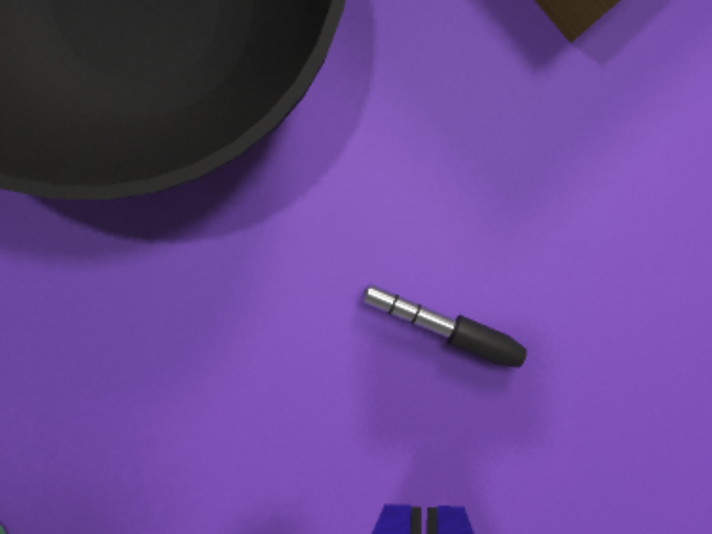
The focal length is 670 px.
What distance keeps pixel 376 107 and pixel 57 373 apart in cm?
12.3

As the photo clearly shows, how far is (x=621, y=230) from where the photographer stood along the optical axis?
0.688 feet

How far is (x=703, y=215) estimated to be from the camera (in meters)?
0.211

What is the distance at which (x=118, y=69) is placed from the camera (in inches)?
7.86

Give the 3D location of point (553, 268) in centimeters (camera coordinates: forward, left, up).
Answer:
(20.9, -6.4, -0.1)

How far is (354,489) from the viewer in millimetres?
209

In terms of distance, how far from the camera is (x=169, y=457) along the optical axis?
0.680ft

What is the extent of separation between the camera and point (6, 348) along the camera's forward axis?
20.5 cm

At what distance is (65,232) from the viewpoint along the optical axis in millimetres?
204

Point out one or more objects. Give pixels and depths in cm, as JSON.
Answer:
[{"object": "plug", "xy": [450, 327], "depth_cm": 20.1}]

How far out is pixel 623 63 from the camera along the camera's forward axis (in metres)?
0.208

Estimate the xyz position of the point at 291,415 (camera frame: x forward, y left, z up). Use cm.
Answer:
(20.8, 1.9, -4.6)

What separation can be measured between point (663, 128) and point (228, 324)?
15.1cm
